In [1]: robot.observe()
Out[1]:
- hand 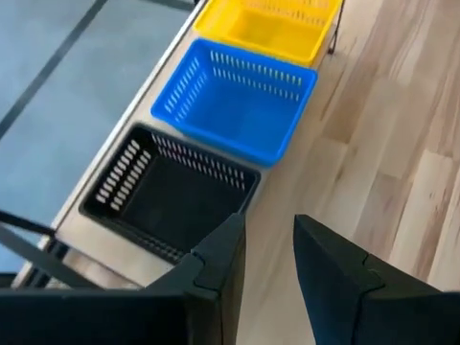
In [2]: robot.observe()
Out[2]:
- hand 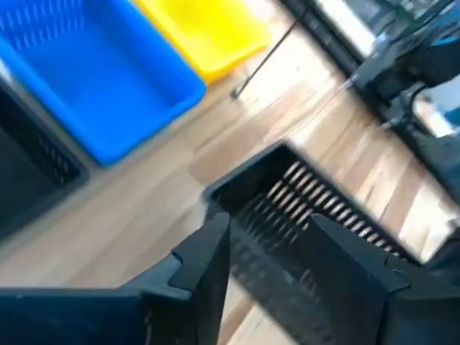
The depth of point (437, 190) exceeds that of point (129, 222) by 24.9 centimetres.
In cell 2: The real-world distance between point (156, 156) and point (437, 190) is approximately 54.0 centimetres.
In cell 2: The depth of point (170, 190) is 36.6 centimetres.
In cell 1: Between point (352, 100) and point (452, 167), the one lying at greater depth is point (352, 100).
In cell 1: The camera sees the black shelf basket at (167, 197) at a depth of 38.9 centimetres.
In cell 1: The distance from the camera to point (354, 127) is 41.1 centimetres.
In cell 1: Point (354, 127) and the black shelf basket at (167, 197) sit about 26.1 centimetres from each other.
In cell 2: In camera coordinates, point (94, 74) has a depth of 35.9 centimetres.
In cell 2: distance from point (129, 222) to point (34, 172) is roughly 10.0 centimetres
